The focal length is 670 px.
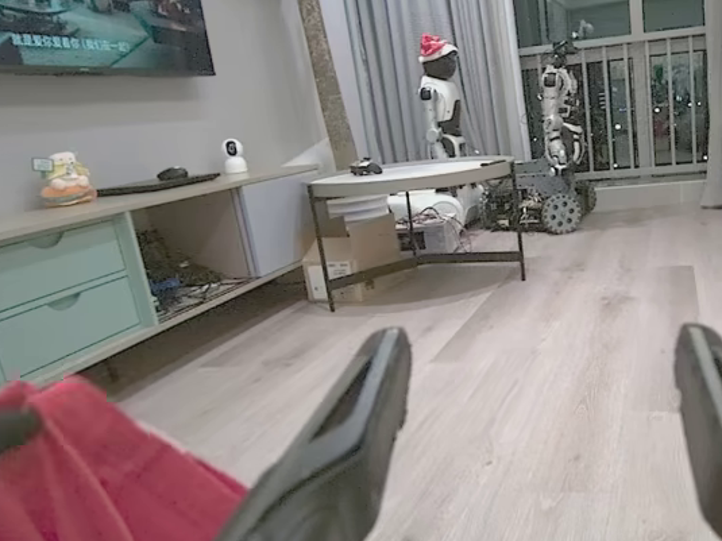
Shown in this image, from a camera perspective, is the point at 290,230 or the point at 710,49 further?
the point at 710,49

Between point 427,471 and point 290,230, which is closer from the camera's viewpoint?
point 427,471

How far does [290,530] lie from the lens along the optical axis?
91 millimetres

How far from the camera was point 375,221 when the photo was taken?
8.459 ft

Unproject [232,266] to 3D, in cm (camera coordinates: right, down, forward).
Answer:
(-40.4, -1.4, 240.7)

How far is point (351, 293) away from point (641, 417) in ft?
5.025

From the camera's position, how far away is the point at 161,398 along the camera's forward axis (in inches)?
77.29

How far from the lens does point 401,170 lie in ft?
8.370

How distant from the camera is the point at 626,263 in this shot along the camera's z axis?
2.405 meters

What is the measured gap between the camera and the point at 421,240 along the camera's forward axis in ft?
9.879

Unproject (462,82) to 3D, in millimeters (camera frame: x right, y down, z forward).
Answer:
(557, -1050, 3728)

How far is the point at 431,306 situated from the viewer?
91.39 inches

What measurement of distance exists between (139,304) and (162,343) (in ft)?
1.818

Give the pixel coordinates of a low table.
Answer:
[405,182]

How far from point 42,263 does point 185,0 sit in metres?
1.261

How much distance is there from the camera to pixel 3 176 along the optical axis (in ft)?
6.748

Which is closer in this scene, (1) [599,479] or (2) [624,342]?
(1) [599,479]

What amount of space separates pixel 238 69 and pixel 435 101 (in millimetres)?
1025
